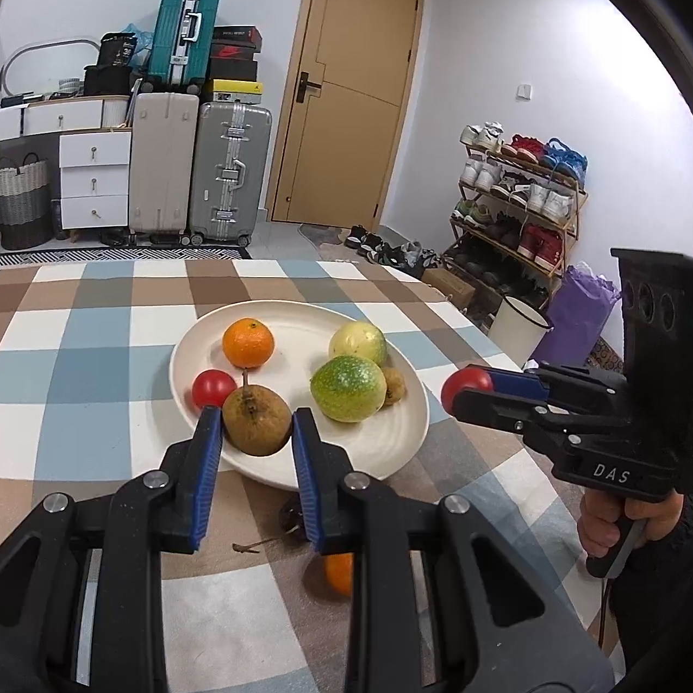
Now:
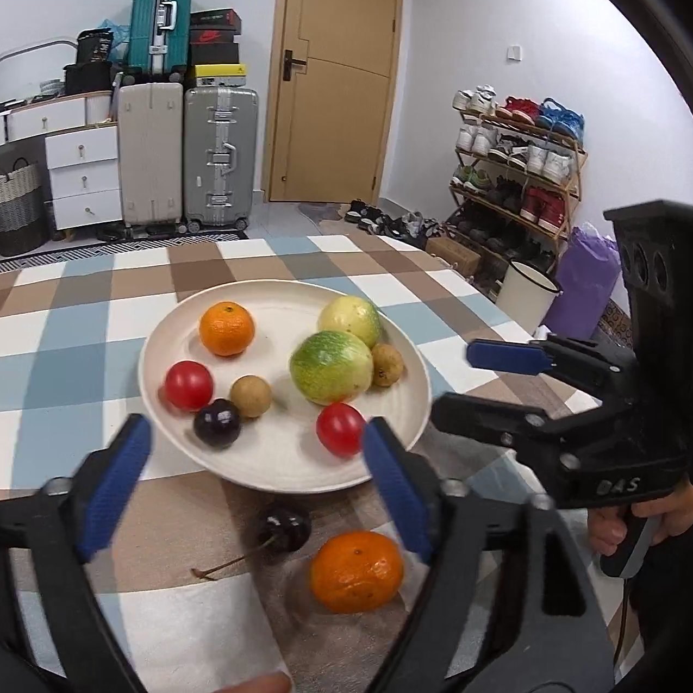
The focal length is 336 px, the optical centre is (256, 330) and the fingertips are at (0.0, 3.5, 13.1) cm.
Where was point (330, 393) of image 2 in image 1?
[348, 409]
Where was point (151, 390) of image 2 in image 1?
[180, 394]
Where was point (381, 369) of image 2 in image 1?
[389, 391]
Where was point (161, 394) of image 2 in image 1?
[187, 398]
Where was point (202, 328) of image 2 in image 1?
[225, 340]
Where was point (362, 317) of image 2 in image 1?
[370, 342]
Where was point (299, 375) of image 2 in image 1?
[319, 392]
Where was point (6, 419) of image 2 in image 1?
[29, 412]
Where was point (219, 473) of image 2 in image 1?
[248, 472]
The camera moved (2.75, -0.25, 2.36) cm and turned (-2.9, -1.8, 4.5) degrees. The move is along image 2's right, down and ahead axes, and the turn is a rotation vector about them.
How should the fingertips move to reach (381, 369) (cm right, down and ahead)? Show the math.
Match in image 1: (389, 391)
Lens distortion: too large to triangulate
Depth by eye ~ 25.0 cm
Right of the camera ~ 9.9 cm
Down from the camera ~ 3.1 cm
Offset = (right, down, depth) - fingertips = (9.9, 3.1, 25.0) - (0.0, 3.5, 13.1) = (9.9, -0.4, 11.9) cm
Would the fingertips close on that exact spot? no
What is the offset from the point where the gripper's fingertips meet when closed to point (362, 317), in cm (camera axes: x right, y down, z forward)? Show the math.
Match in image 1: (370, 342)
Lens distortion: too large to triangulate
Depth by eye ~ 26.1 cm
Right of the camera ~ 8.6 cm
Down from the camera ~ -1.0 cm
Offset = (right, down, depth) - fingertips = (8.6, -1.0, 26.1) - (0.0, 3.5, 13.1) = (8.6, -4.5, 13.0) cm
Would the fingertips close on that exact spot? no
